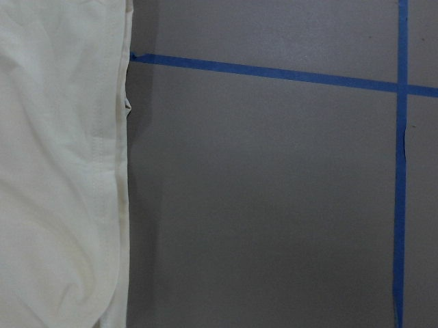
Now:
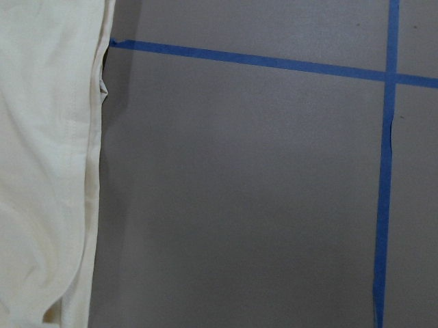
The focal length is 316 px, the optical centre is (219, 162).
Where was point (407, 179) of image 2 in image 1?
[420, 185]
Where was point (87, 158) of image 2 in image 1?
[116, 174]
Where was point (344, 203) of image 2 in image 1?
[363, 209]
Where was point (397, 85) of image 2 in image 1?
[408, 95]
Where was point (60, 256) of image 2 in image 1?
[95, 271]
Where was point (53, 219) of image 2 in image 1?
[86, 235]
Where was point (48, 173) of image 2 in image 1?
[77, 190]
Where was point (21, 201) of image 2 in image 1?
[52, 218]
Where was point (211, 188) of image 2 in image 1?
[237, 200]
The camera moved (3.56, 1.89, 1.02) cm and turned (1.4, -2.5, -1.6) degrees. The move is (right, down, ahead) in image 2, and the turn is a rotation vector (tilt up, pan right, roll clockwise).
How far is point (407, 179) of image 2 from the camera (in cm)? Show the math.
Same point in image 1: (420, 185)
Lens distortion: small
Corrected for the turn = (420, 185) rotated by (-1.4, 2.5, 1.6) degrees = (440, 200)
Shift in x = 440 − 407 = 33 px
Pixels from centre = 440 − 219 = 221 px
Depth = (focal length × move right − pixels from centre × move ahead) / shift = (316 × 3.56 − 221 × 1.02) / 33 = (1124.96 − 225.42) / 33 = 899.54 / 33 = 27.3 cm
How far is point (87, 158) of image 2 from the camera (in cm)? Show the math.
Same point in image 1: (116, 174)
Lens distortion: small
Corrected for the turn = (116, 174) rotated by (-1.4, 2.5, 1.6) degrees = (131, 179)
Shift in x = 131 − 87 = 44 px
Pixels from centre = 131 − 219 = -88 px
Depth = (focal length × move right − pixels from centre × move ahead) / shift = (316 × 3.56 − (-88) × 1.02) / 44 = (1124.96 − (-89.76)) / 44 = 1214.72 / 44 = 27.6 cm
